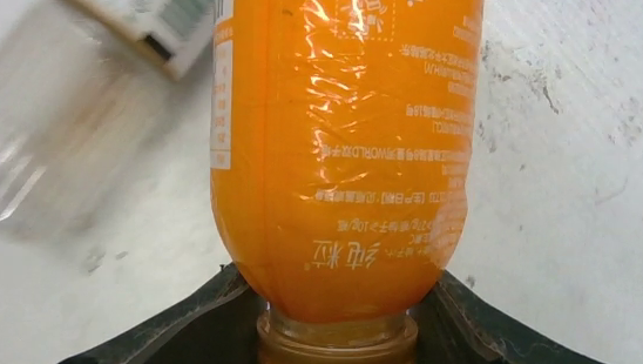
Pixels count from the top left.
| point (94, 297) depth value | 20.9 centimeters |
| estimated depth of point (426, 152) | 9.8 centimeters |
| greater camera distance (point (548, 329), point (383, 69)) | point (548, 329) |
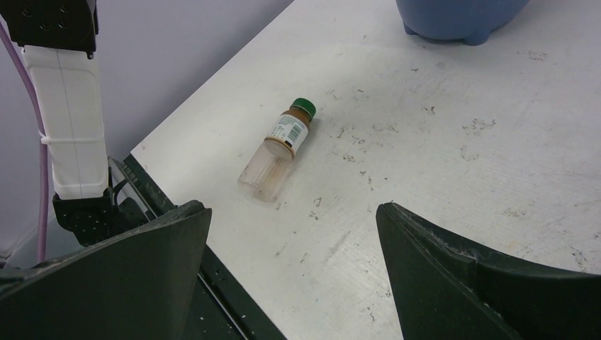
| point (585, 74) depth value | 37.7 centimeters |
| estimated depth of point (509, 22) | 47.5 centimeters |
| greater camera distance (point (363, 244), point (135, 60)) | point (135, 60) |
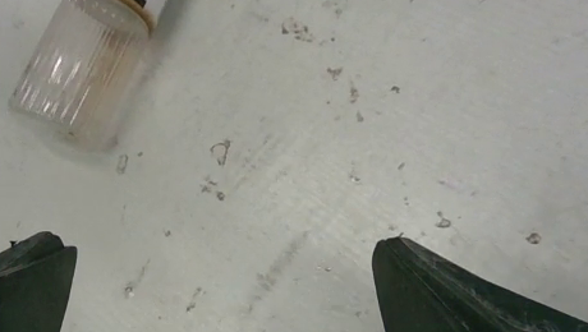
| point (164, 142) depth value | 30.6 centimeters |
| estimated depth of point (531, 58) | 27.6 centimeters |
| greater camera distance (point (396, 319), point (425, 220)) | point (425, 220) |
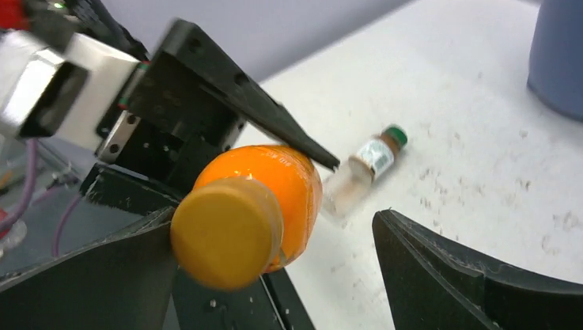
| point (475, 142) depth value | 54.3 centimeters |
| estimated depth of point (448, 251) | 9.4 centimeters |
| greater camera distance (point (427, 161), point (279, 265)) | point (427, 161) |
